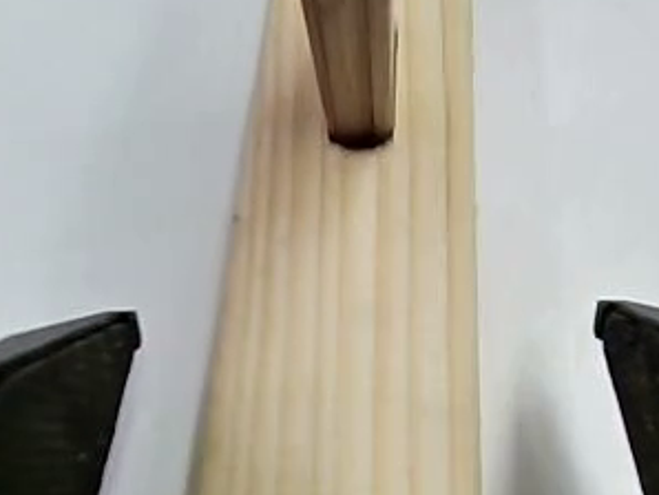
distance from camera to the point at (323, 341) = 9 cm
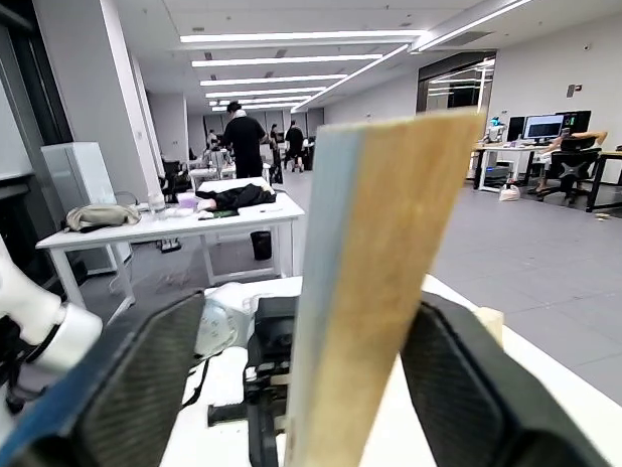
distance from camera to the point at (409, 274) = 7 cm
